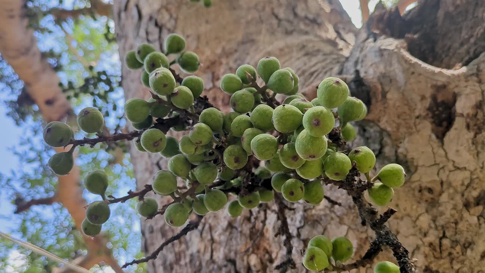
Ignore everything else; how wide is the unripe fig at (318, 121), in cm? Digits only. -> 2.5
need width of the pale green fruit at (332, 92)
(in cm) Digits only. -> 2.8
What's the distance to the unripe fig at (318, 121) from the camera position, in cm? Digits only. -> 32.1
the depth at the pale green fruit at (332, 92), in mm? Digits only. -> 356
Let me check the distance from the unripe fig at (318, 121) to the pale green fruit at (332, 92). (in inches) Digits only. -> 1.9
